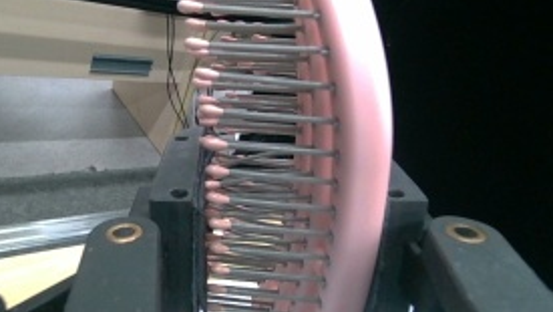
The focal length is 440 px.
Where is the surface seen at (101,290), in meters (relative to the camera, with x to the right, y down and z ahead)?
(-0.024, 0.019, 0.058)

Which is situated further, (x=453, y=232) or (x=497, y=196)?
(x=497, y=196)

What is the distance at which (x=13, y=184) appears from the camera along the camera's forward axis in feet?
4.283

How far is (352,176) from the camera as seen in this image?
0.076m

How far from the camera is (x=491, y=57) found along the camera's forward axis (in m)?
1.159

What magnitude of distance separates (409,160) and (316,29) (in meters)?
1.379

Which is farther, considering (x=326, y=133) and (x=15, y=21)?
(x=15, y=21)

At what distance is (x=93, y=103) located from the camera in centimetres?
189.5

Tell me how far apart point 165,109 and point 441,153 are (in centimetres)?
99.8

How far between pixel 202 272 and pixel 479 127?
125.1cm

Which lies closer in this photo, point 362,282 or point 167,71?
point 362,282

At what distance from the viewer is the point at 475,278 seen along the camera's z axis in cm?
6.8

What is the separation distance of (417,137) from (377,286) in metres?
1.344

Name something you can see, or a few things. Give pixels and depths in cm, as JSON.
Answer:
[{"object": "hairbrush", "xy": [318, 147], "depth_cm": 8.1}]

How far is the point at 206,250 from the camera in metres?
0.090

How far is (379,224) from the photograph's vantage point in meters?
0.079

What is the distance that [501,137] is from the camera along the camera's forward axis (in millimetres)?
1169

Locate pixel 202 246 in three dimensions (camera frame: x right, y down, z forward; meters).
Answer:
(-0.015, 0.018, 0.087)
